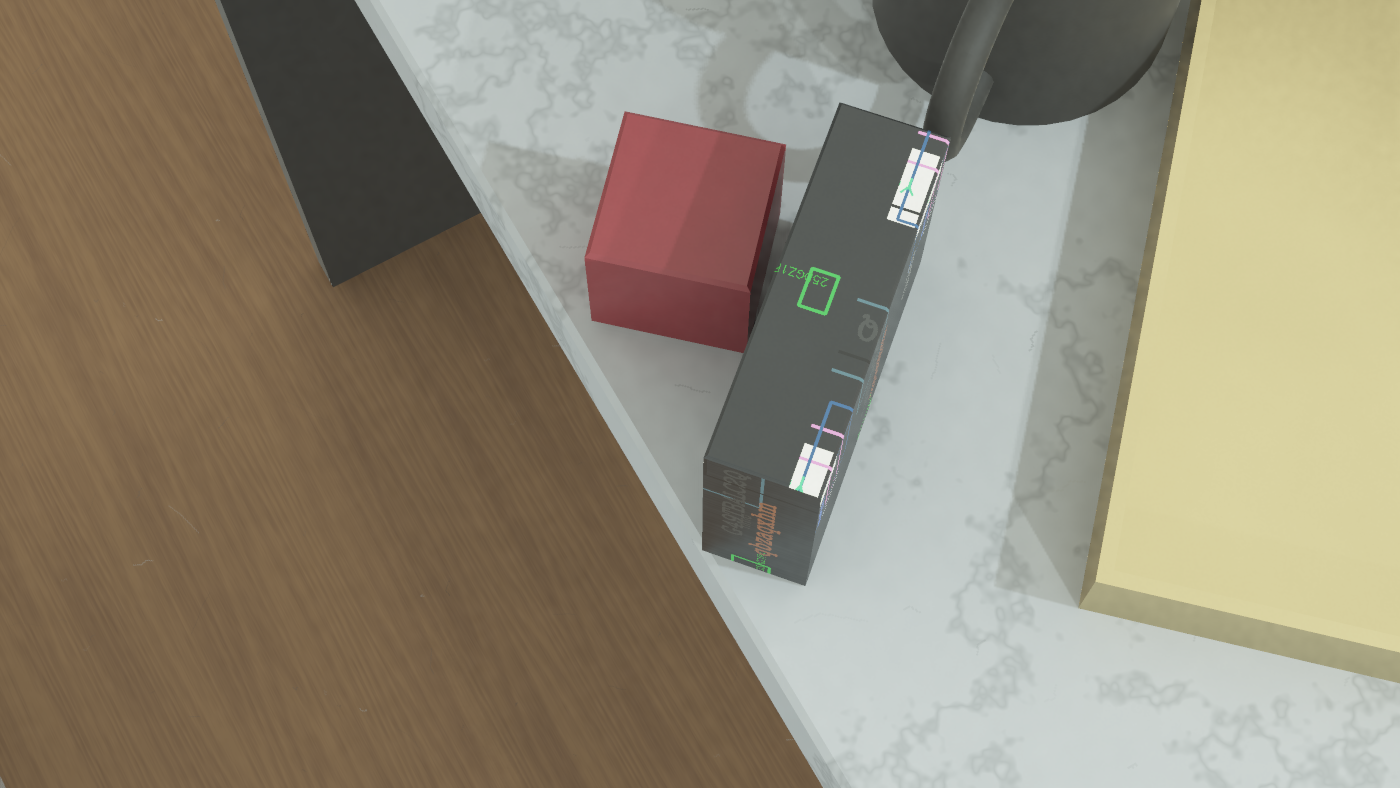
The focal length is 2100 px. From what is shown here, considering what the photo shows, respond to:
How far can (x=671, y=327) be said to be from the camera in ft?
1.81

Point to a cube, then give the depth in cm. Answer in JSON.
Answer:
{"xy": [684, 231], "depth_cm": 52.5}

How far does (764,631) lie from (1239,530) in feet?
0.41

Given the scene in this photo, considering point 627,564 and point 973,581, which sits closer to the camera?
point 973,581

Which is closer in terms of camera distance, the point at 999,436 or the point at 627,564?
the point at 999,436

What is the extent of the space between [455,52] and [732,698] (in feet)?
2.21

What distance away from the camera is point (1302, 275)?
1.853 feet

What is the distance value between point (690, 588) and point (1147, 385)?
2.271ft

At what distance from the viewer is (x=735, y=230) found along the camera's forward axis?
525 mm

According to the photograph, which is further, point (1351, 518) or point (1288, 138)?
point (1288, 138)

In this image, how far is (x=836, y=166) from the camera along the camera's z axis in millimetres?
498

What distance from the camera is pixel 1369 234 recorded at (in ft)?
1.87

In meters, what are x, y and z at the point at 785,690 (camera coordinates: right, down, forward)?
(0.021, 0.074, 0.528)

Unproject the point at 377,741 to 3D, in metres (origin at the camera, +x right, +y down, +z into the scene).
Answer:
(-0.183, 0.197, 1.192)

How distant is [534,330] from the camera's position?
1282 millimetres

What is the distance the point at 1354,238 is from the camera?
0.57 m

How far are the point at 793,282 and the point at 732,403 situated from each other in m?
0.03

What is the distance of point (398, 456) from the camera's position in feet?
4.11
